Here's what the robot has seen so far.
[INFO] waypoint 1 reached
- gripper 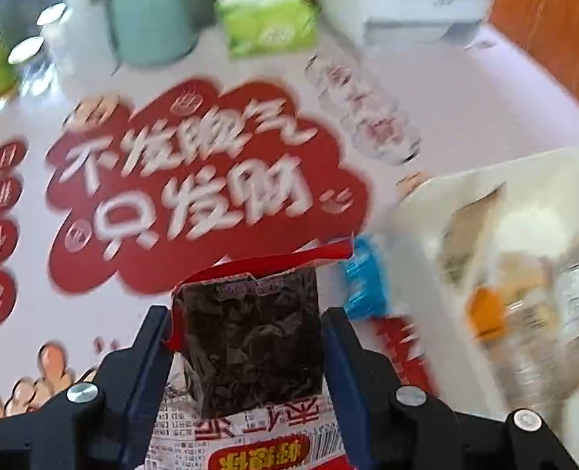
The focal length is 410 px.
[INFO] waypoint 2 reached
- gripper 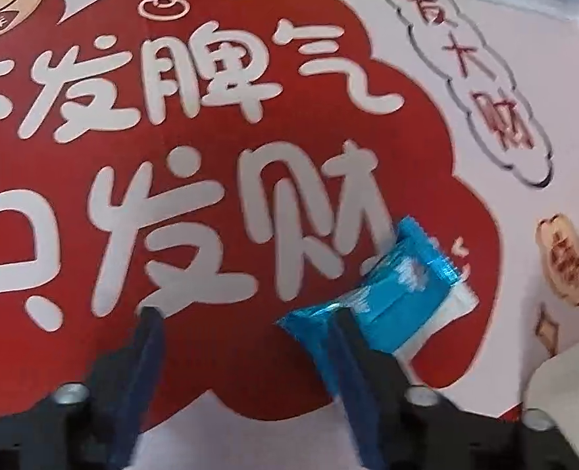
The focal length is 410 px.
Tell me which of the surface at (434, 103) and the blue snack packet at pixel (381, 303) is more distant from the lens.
The surface at (434, 103)
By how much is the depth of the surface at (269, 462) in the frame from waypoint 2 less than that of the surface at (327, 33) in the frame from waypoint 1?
44 cm
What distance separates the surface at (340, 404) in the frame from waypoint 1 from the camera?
Approx. 9 cm
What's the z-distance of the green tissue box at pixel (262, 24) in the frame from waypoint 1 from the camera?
Approx. 49 cm
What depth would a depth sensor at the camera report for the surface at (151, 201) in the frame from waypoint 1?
Approx. 38 cm
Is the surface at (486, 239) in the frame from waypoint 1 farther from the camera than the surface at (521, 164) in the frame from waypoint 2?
Yes
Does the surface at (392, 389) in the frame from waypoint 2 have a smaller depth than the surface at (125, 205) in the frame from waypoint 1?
Yes
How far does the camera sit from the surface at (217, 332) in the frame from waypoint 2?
Approx. 15 cm
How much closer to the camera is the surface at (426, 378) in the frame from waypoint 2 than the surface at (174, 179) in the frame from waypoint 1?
24 cm
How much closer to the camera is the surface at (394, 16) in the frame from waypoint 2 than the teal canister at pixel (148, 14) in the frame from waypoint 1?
19 cm
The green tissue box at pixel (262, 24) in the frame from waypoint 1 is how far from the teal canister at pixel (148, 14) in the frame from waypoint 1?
Approx. 15 cm
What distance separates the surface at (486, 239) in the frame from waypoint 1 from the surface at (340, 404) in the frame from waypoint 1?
Approx. 24 cm
